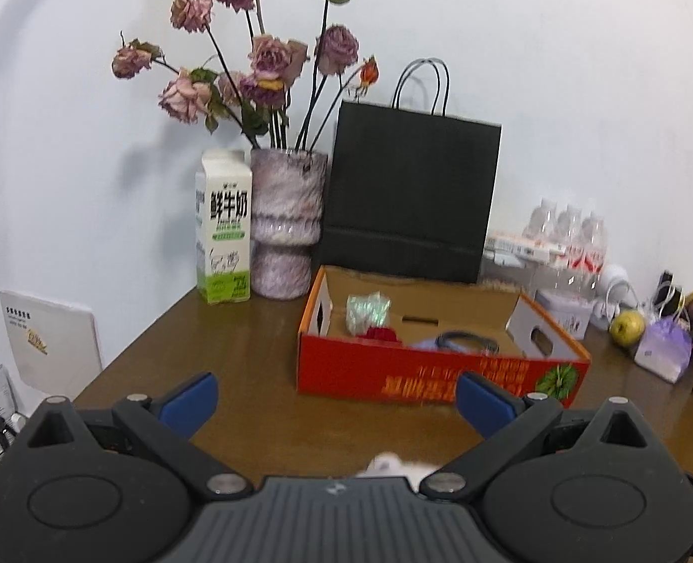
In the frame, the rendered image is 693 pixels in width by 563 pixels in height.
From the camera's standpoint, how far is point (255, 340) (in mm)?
474

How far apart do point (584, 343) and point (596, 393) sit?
0.596 feet

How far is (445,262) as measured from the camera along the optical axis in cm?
57.8

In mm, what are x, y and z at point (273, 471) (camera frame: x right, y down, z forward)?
(-58, 153, 270)

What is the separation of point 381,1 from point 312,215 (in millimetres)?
434

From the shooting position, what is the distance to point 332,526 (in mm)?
49

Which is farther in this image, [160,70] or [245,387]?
[160,70]

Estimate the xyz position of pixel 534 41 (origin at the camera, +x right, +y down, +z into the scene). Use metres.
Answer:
(0.371, -0.466, 0.552)

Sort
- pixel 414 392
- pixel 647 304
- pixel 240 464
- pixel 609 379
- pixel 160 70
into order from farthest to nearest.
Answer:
1. pixel 647 304
2. pixel 160 70
3. pixel 609 379
4. pixel 414 392
5. pixel 240 464

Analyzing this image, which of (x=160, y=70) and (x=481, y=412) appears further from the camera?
(x=160, y=70)

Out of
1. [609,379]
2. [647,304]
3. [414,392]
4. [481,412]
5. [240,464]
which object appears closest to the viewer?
[481,412]

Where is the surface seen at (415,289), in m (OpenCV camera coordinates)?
(0.106, 0.012, 0.570)

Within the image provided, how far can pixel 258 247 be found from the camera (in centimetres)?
60.2

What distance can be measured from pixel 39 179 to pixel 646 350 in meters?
1.349

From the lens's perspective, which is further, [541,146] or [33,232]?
[33,232]

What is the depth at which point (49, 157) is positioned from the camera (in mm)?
658

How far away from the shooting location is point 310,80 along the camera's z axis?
606 mm

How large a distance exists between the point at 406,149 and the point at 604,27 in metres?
0.580

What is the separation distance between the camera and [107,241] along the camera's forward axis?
2.357ft

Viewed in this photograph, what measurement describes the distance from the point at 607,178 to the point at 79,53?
1.203 metres

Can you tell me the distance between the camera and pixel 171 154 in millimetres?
657

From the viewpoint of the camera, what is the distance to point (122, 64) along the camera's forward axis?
1.369 ft

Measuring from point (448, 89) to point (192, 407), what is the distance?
66.5cm
